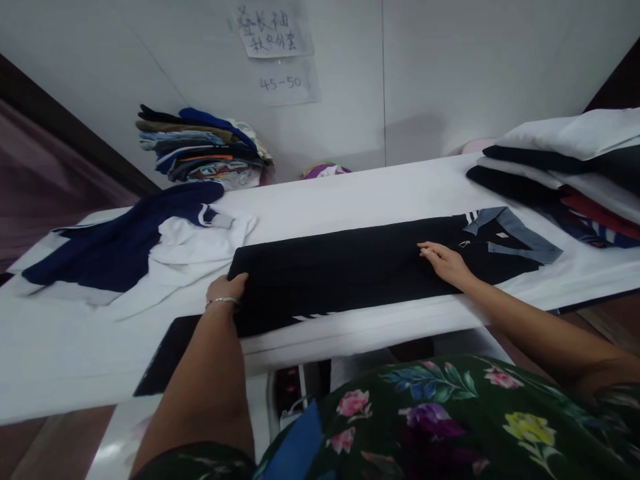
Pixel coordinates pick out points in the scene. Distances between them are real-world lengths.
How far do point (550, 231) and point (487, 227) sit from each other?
147 millimetres

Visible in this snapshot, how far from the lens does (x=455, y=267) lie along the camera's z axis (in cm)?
34.9

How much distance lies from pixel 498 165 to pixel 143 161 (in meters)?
1.765

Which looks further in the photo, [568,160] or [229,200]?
[229,200]

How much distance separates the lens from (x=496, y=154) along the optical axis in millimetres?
554

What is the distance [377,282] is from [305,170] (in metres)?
1.239

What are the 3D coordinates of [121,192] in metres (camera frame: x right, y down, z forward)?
(-1.330, -0.434, 1.701)

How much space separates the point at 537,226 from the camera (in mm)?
444

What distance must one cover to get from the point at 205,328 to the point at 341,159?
141.6cm

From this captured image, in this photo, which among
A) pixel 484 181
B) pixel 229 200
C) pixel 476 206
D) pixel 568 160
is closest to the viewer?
pixel 568 160

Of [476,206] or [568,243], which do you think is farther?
[476,206]

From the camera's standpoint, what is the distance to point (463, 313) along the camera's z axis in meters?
0.345

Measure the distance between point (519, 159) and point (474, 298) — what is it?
0.538 meters

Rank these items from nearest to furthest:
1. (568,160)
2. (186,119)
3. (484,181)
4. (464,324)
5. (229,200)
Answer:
(464,324) → (568,160) → (484,181) → (229,200) → (186,119)

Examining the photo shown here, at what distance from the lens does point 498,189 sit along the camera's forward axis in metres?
0.576

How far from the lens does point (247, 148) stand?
1.082m

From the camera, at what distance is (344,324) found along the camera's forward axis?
39.2cm

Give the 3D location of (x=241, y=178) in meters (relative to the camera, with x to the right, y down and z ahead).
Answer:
(-0.376, -0.409, 1.127)

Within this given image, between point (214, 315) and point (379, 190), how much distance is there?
2.225 ft

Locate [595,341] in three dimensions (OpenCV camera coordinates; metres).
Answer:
(0.350, 0.172, 0.204)

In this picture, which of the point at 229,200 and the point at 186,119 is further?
the point at 186,119

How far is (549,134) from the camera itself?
0.373 m

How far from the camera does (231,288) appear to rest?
46.7 centimetres
